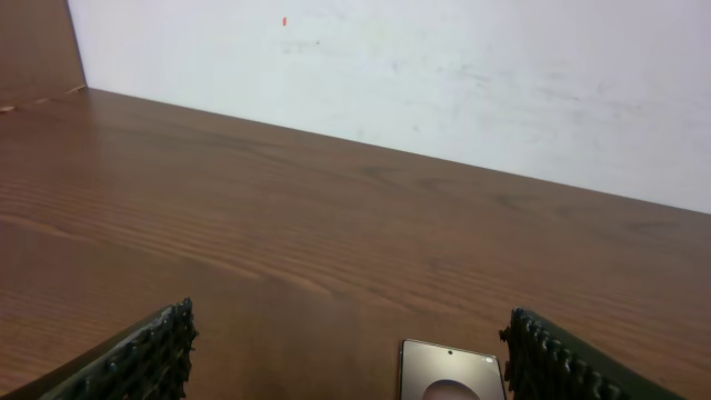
How far is the point at (357, 86) from me, looking through this camera? Give it in inches. Roughly is fine. Format: JSON Answer: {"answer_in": 22}
Tell me the distance between the camera and the point at (579, 377). Give it in inches. Roughly is fine. Format: JSON Answer: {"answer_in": 3}
What is the Euclidean distance between the point at (580, 281) and the point at (579, 377)? Give it in inches. Roughly is fine. Format: JSON Answer: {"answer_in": 15}
Please report the distance between the lens and the point at (56, 106). Give it in inches. Roughly is fine. Format: JSON Answer: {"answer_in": 21}
Say how far the point at (357, 86) is from the point at (619, 253). Give it in inches. Roughly is fine. Format: JSON Answer: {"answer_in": 17}
Estimate the distance from the camera to the point at (283, 161). Give it in inches. Roughly is fine. Format: JSON Answer: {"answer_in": 20}
